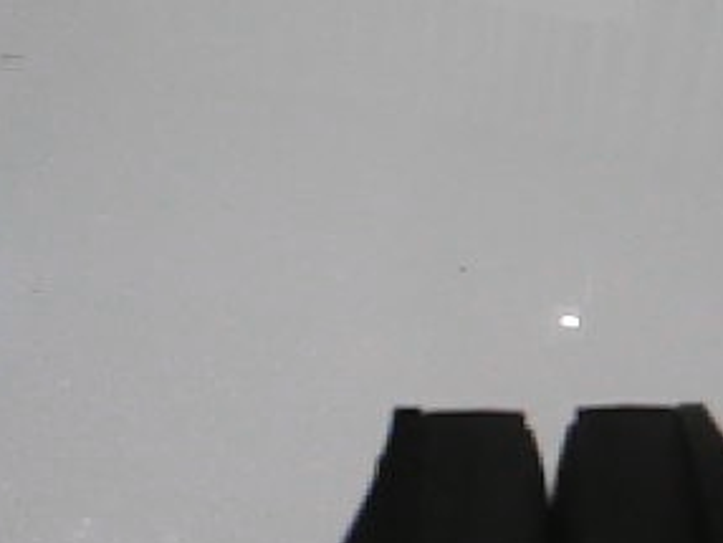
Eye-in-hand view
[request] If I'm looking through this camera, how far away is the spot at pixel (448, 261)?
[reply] 17.8 inches
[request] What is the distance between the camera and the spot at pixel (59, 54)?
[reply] 22.3 inches
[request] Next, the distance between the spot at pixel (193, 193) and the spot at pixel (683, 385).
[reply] 7.7 inches
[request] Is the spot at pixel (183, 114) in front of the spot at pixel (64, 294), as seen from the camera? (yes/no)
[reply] no
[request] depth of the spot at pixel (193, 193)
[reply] 18.9 inches
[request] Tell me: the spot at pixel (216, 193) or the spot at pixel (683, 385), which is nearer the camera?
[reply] the spot at pixel (683, 385)
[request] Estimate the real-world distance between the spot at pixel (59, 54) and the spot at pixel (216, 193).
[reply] 5.3 inches
